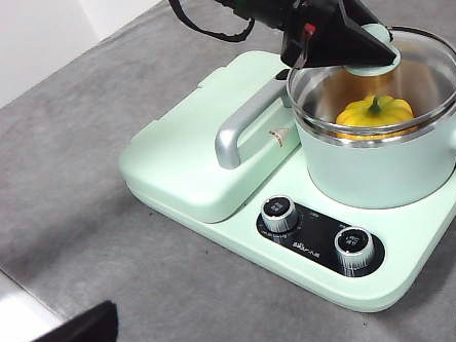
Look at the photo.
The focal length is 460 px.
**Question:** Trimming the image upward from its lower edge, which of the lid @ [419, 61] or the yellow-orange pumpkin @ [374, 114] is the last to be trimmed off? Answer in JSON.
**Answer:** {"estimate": "the lid"}

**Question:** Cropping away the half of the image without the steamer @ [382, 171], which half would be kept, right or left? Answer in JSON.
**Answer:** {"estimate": "right"}

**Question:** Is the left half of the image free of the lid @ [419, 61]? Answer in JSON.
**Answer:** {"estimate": "yes"}

